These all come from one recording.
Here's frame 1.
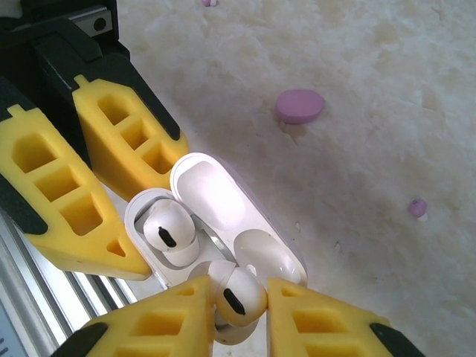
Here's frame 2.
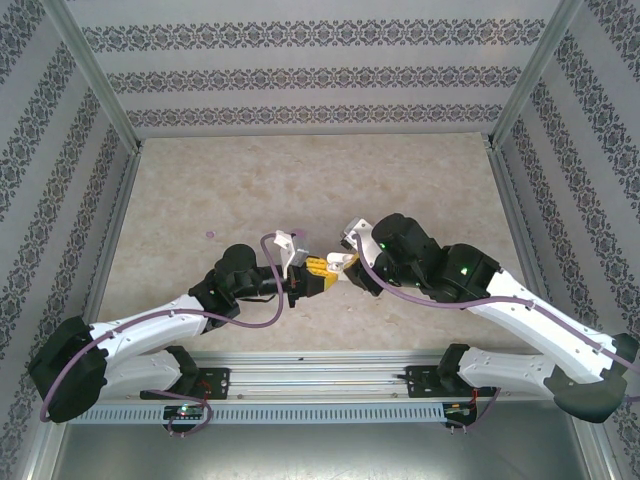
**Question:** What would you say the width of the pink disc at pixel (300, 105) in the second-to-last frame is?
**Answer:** The pink disc at pixel (300, 105) in the second-to-last frame: about 6.0 cm.

